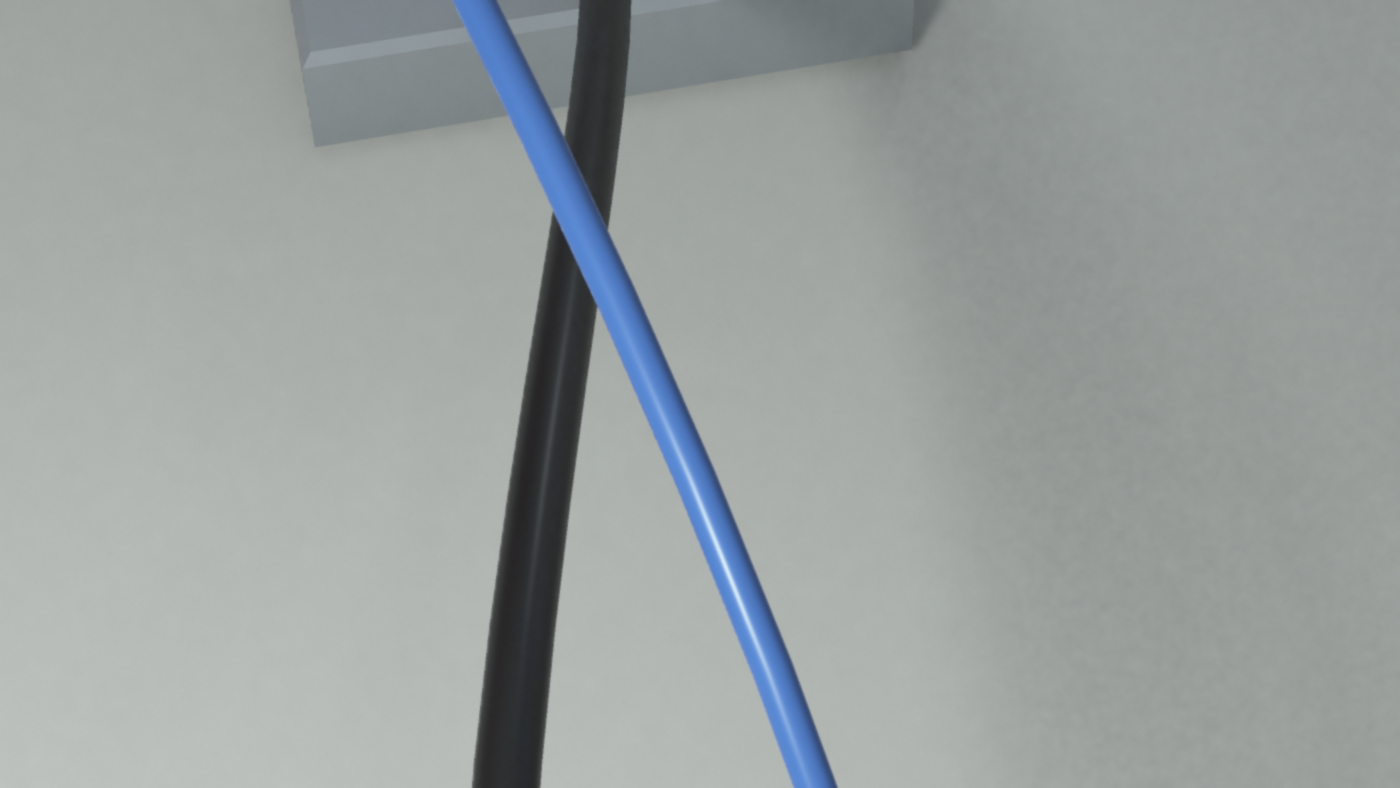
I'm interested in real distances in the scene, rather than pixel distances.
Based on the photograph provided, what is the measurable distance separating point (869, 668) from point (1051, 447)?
0.056 meters

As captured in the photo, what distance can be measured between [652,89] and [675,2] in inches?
1.03

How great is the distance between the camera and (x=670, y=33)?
32.26 inches

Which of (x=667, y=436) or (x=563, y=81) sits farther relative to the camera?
(x=563, y=81)

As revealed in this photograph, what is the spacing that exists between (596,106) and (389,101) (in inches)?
5.70

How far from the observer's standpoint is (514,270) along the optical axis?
817 mm

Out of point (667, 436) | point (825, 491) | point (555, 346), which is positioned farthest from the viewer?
point (825, 491)

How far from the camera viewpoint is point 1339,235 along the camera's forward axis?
818 mm

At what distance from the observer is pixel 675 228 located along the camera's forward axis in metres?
0.821

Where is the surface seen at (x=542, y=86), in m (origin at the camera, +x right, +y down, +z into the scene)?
(-0.030, -0.058, 0.826)

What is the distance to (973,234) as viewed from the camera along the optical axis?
32.26 inches

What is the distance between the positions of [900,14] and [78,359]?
0.547 feet

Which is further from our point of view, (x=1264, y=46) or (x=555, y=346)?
(x=1264, y=46)

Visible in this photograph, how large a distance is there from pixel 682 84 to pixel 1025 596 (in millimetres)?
125

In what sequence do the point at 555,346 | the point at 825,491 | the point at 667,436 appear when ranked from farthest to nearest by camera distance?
the point at 825,491 > the point at 555,346 > the point at 667,436

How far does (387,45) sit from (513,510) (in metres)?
0.234

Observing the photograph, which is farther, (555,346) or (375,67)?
(375,67)

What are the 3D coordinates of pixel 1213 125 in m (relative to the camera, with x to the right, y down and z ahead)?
(0.097, -0.051, 0.831)

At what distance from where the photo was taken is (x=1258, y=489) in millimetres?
791

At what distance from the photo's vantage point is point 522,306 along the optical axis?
0.813 m

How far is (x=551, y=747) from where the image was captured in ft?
2.513

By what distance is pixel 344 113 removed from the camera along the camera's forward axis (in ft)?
2.696

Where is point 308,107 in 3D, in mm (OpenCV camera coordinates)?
(-73, -54, 821)
